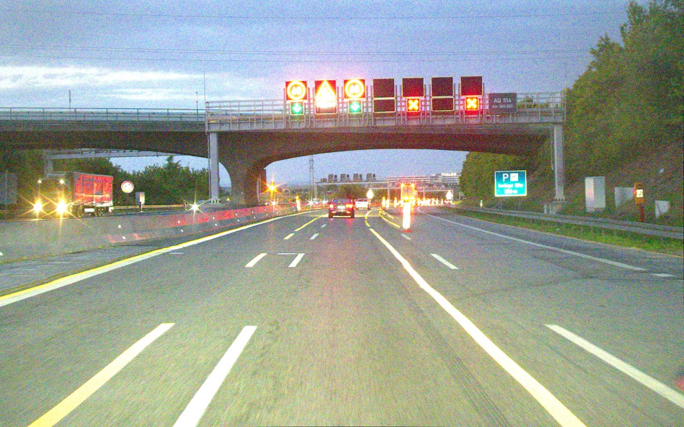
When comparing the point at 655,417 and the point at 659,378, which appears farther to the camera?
the point at 659,378

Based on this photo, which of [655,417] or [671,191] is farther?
[671,191]

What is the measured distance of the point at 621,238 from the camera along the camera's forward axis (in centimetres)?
4017

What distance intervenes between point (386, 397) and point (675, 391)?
7.35 feet

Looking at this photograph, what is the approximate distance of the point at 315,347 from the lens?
1228cm

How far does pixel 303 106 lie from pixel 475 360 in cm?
6467

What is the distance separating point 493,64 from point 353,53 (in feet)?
28.5

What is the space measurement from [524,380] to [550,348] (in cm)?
215

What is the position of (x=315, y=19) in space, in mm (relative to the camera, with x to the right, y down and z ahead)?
(-1468, -11576, 74937)

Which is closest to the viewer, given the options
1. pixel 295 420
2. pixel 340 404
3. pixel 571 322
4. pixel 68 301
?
pixel 295 420

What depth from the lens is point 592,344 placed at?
12.6 metres

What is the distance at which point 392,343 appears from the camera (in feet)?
41.7

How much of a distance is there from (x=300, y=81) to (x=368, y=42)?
4.89 m

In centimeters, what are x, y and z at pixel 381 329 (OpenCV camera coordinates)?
(48, 138, 1400)

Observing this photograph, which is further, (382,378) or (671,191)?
(671,191)

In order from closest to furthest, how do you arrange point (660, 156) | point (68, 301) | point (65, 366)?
point (65, 366), point (68, 301), point (660, 156)

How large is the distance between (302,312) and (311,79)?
2371 inches

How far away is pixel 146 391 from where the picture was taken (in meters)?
9.61

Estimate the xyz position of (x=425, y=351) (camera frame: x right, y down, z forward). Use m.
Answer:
(0.85, 1.39, 12.04)

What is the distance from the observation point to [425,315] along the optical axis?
50.7 ft

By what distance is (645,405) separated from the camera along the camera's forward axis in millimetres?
8899

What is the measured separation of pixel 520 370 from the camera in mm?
10709

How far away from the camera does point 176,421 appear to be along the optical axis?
27.2 ft
